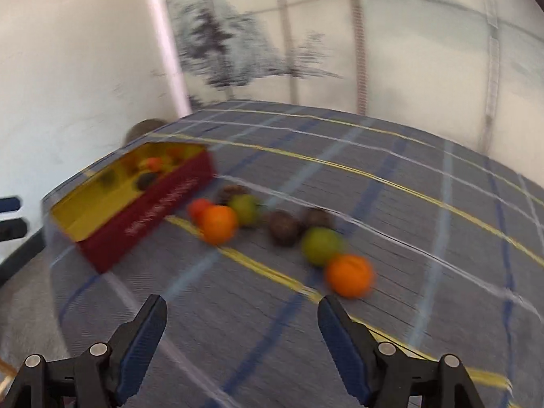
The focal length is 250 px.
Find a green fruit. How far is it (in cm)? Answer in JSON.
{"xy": [320, 244], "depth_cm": 20.5}
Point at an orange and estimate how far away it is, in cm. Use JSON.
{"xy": [349, 275], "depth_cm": 17.9}
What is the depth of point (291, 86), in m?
1.12
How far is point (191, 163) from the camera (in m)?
0.33
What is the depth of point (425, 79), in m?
0.53
